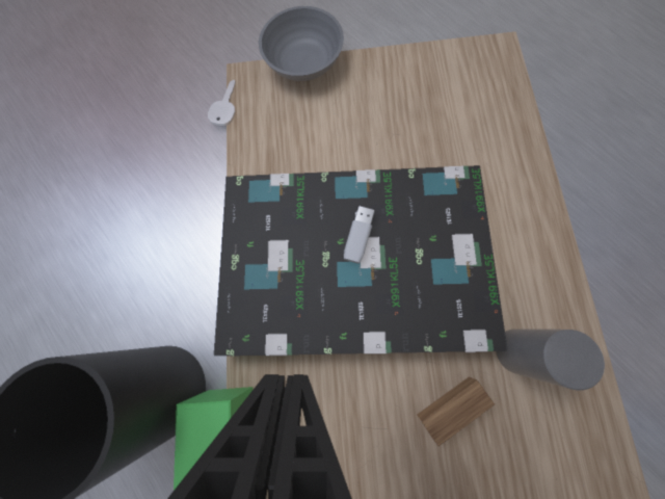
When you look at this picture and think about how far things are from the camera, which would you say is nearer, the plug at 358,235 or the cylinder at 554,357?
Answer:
the cylinder
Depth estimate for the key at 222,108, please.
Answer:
approx. 303 millimetres
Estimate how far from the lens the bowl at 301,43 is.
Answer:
approx. 316 millimetres
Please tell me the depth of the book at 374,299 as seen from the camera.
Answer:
approx. 225 millimetres
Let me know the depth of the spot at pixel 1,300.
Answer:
approx. 273 millimetres
